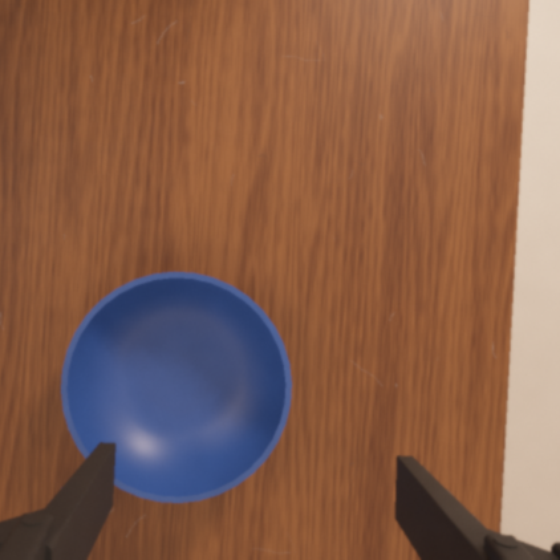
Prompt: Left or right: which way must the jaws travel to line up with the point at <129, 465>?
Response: Left.

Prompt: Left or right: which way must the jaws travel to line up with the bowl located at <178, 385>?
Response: Left.

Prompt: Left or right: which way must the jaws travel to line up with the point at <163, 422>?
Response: Left.

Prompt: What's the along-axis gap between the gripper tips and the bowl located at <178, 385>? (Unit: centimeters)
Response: 12.3 centimeters.

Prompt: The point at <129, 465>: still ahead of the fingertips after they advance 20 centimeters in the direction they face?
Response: No.

